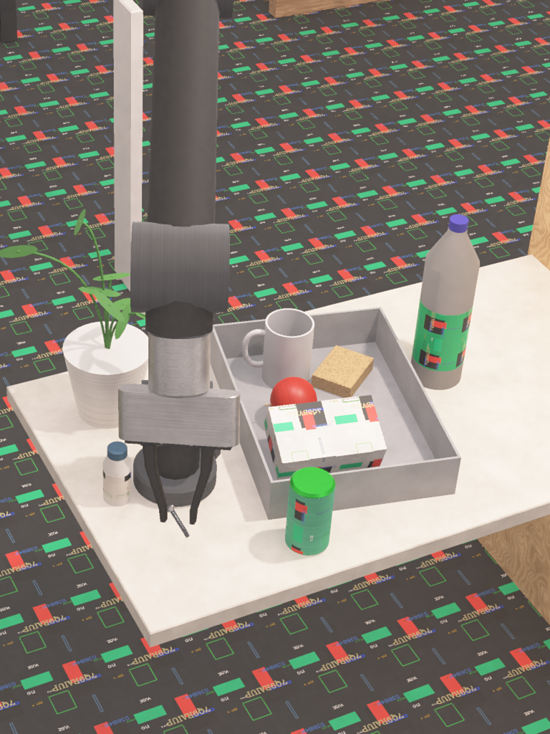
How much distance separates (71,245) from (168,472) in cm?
200.6

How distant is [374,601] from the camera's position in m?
3.261

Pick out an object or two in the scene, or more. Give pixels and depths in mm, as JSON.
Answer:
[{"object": "can", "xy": [309, 510], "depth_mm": 2232}]

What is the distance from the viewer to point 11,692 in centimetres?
301.4

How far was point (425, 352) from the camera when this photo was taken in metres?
2.585

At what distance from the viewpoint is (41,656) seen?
10.133 ft

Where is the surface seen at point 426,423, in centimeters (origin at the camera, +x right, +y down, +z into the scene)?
(24.3, 9.0, 249.8)

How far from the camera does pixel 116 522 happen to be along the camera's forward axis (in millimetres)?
2323

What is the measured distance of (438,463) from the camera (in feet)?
7.766

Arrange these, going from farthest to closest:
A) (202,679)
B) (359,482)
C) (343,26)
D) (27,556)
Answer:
(343,26), (27,556), (202,679), (359,482)

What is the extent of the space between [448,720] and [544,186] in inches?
41.03

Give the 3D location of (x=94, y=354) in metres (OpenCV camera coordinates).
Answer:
(-0.282, -0.020, 2.438)

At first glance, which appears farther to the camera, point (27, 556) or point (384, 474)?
point (27, 556)

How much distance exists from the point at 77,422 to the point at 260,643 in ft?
2.797

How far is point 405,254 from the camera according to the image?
14.158 ft

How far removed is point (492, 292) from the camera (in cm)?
286.0

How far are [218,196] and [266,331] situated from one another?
200.2 centimetres

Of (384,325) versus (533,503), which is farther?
(384,325)
